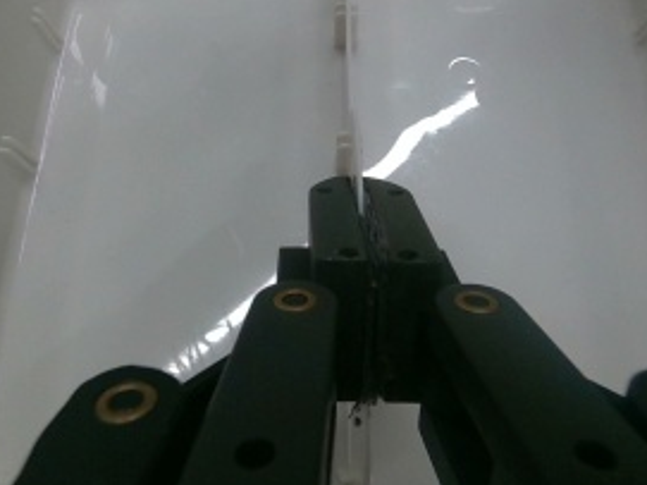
Find the distance between the point at <461, 228> and the camera. No need to be exact. The camera is 13 cm from the point at <461, 228>.
Estimate, in the real 3D scene, the distance from the point at <187, 271> to the point at <631, 259>. No need to be exact. Approximately 11 cm.
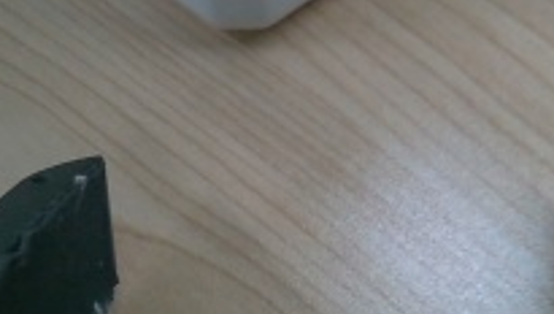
Find the distance between the point at <544, 17> and the camera. No need to be exact. The camera is 13 cm from the point at <544, 17>.
Estimate, in the real 3D scene, the distance from the point at <220, 226> to the point at <544, 17>. No need to be exact. Approximately 8 cm.
